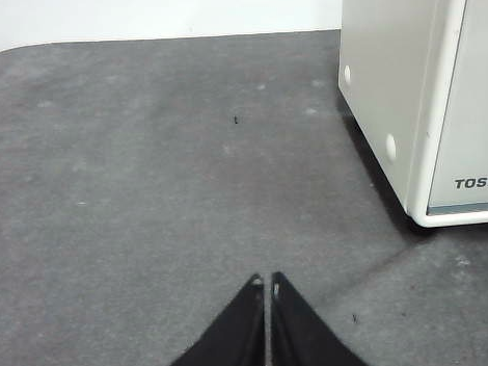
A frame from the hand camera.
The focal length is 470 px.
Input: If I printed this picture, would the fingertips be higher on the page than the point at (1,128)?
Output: No.
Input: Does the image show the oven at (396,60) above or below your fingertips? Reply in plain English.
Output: The oven at (396,60) appears above the fingertips in the image.
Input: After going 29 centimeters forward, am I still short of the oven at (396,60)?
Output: No
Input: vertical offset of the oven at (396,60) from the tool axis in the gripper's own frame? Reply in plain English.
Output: Just 3.7 centimeters up.
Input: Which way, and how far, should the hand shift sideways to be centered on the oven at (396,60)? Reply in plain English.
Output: Maybe 7.5 centimeters to the right.
